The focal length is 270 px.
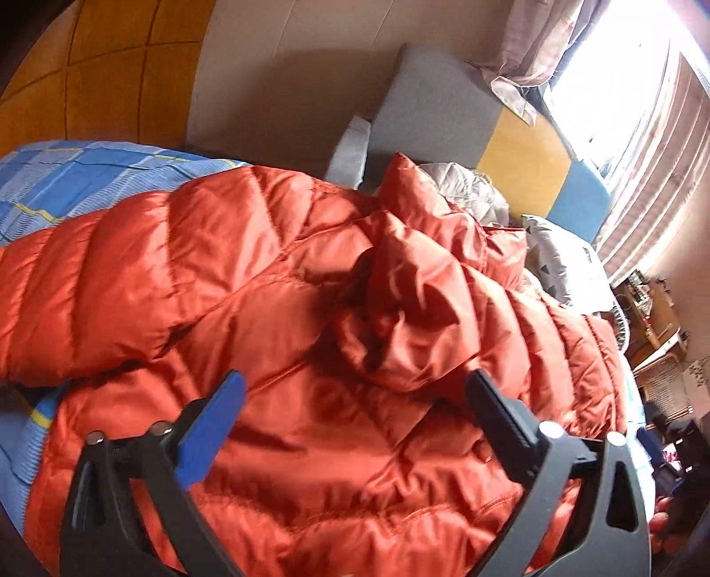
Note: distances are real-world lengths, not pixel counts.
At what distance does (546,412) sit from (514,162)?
0.922 meters

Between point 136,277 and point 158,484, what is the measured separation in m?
0.113

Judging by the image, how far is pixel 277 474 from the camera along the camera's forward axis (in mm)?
93

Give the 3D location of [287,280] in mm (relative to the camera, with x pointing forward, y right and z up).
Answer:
(169, -42, 10)

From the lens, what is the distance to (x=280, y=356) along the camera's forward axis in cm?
13.6

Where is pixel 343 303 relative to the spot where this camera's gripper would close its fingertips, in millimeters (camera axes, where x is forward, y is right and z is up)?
(37, -6, 30)

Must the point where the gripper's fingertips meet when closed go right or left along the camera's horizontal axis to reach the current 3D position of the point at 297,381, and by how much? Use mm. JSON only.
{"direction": "left", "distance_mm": 28}

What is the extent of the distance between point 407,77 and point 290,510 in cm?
98.0

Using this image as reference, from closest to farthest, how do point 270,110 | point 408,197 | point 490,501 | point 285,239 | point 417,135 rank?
1. point 490,501
2. point 285,239
3. point 408,197
4. point 417,135
5. point 270,110

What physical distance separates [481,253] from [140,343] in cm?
29.3

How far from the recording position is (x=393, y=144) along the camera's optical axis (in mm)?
780

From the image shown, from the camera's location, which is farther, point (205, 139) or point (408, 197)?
point (205, 139)

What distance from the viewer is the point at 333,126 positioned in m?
1.048

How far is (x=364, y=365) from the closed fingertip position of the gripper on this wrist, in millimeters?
11

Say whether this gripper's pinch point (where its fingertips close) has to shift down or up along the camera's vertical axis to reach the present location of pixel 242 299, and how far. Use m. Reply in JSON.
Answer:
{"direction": "up", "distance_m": 0.033}

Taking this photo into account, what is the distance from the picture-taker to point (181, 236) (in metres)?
0.146

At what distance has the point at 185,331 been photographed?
0.415ft

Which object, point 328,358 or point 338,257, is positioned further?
point 338,257

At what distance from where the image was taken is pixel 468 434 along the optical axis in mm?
131

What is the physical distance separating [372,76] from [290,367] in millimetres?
1204

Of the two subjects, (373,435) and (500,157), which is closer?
(373,435)

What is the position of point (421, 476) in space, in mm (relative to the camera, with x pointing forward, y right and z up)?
(109, 33, -87)

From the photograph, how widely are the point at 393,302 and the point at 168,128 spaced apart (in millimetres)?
1495

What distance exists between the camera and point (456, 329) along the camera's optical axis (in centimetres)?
13.3

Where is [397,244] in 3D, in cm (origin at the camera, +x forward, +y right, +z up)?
(14.8, 2.4, 2.8)

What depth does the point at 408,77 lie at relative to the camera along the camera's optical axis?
0.652 m

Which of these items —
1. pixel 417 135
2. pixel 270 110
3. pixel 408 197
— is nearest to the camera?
pixel 408 197
